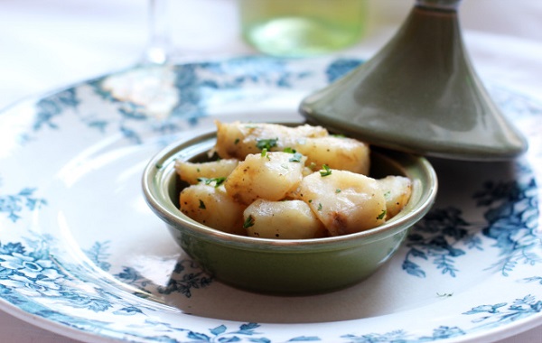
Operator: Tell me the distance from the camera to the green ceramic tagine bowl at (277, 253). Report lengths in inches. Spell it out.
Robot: nineteen inches
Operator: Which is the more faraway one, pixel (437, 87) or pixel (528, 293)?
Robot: pixel (437, 87)
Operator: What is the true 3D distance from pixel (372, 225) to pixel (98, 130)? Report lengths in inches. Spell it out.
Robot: eight inches
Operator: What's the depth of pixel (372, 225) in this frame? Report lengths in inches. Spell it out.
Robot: nineteen inches
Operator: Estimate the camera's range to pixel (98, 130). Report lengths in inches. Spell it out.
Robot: twenty-five inches
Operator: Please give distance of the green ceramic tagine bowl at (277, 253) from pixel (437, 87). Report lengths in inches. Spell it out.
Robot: six inches
